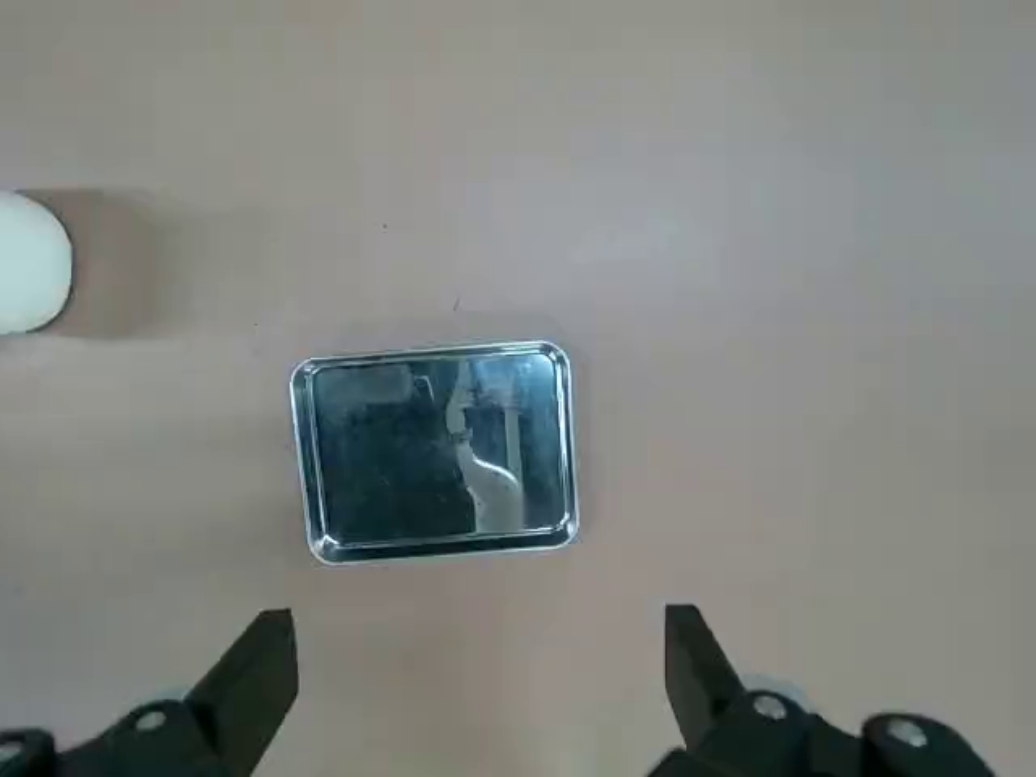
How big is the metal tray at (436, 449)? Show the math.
True size: about 27.0 cm
Edge pixels: (298, 462), (574, 442)
Size in the image = sqrt((574 - 298)^2 + (462 - 442)^2) = 277 px
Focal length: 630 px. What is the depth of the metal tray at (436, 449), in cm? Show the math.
Distance = focal length * true size / size in the image = 630 * 27.0 / 277 = 61.4 cm
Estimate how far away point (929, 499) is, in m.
0.636
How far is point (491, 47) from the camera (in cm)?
57.4
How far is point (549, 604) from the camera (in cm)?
64.1
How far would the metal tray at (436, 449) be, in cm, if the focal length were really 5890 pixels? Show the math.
Distance = focal length * true size / size in the image = 5890 * 27.0 / 277 = 574.1 cm
